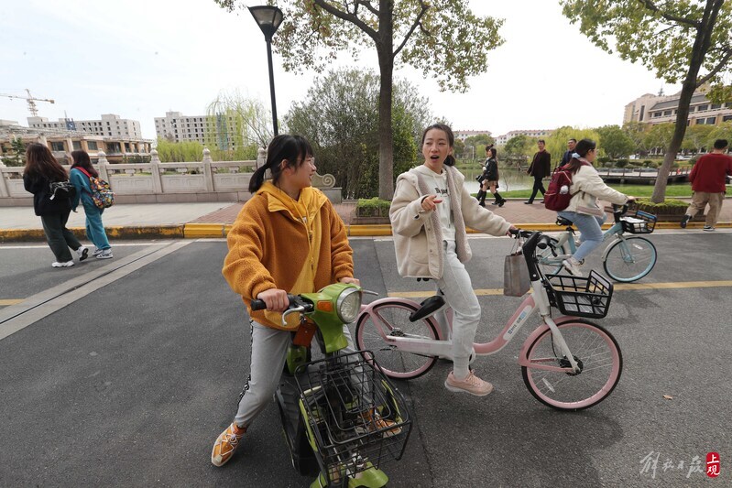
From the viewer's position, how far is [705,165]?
23.5 ft

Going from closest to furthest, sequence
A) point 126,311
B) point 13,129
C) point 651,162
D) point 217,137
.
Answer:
1. point 126,311
2. point 217,137
3. point 651,162
4. point 13,129

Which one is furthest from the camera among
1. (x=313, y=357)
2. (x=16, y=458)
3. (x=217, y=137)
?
(x=217, y=137)

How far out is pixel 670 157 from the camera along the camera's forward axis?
8.98 metres

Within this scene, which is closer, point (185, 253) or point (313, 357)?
point (313, 357)

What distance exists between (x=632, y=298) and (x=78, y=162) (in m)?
8.00

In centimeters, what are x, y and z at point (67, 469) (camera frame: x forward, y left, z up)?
(205, 168, -127)

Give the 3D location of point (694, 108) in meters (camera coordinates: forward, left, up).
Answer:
(77.12, -69.44, 28.63)

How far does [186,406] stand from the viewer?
2574 mm

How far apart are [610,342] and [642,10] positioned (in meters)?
9.26

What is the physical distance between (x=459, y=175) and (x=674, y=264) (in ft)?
16.3

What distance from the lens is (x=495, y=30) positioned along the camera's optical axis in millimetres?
9094

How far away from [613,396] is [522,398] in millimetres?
642

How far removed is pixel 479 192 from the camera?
1075 cm

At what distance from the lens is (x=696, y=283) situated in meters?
4.70

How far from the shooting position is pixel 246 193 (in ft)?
40.0

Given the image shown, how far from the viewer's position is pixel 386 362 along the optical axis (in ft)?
9.96

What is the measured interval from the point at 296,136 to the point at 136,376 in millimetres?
2428

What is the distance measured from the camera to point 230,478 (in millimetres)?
1977

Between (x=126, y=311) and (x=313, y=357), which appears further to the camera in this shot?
(x=126, y=311)

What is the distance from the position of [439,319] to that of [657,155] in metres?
99.0

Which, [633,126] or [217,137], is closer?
[217,137]

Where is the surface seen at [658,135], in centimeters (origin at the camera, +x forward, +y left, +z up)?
(5766, -4613, 1706)
